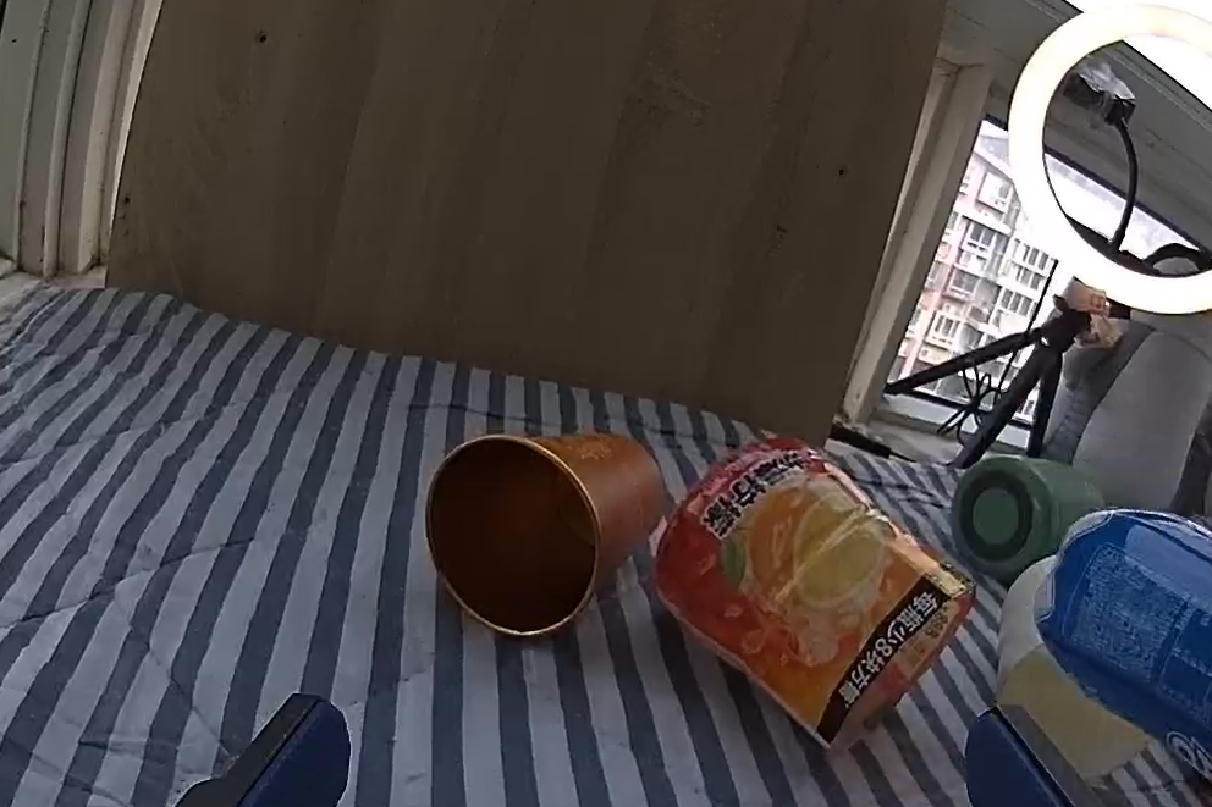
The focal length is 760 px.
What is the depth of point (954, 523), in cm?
45.0
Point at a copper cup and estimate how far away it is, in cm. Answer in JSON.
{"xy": [533, 537], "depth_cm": 30.2}
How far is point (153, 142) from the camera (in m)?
0.39
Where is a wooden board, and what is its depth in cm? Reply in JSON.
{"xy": [533, 111], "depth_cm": 43.6}
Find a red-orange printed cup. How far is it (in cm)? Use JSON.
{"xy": [811, 597], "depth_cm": 23.5}
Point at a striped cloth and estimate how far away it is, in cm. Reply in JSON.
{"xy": [45, 623], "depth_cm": 18.2}
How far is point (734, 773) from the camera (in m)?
0.23
